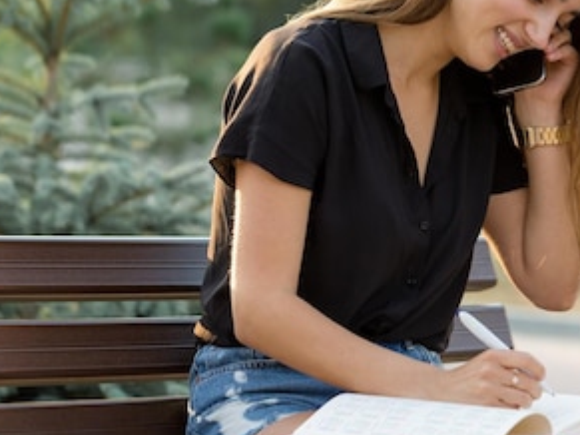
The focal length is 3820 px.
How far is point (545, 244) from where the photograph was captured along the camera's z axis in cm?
683

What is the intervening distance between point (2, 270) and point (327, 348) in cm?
85

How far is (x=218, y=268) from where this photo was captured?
6.26 meters

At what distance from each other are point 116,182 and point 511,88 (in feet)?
8.15

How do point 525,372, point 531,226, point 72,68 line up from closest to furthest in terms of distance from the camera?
point 525,372
point 531,226
point 72,68

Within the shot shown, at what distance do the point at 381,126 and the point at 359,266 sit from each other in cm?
24

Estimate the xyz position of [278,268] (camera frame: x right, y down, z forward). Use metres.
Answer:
(-0.02, 0.08, 5.86)

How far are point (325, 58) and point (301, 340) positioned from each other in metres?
0.49

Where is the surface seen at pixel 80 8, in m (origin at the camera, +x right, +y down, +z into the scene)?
(-0.54, -0.54, 9.83)

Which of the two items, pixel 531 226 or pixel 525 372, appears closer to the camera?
pixel 525 372

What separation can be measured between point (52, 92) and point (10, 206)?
1036 mm

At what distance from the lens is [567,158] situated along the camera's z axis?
681cm

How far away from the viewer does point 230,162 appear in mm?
6021

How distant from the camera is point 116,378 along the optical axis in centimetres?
669

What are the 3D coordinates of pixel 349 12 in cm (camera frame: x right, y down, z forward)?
(10, -34, 630)

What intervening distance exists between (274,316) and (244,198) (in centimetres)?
20

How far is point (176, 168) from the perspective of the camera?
31.0 ft

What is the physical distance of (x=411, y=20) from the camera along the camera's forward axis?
20.7 feet

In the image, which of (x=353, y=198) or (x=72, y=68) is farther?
(x=72, y=68)

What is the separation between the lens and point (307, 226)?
20.0 feet

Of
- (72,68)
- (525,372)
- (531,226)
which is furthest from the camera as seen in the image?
(72,68)

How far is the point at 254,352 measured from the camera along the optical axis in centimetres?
614

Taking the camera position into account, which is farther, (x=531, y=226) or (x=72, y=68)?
(x=72, y=68)
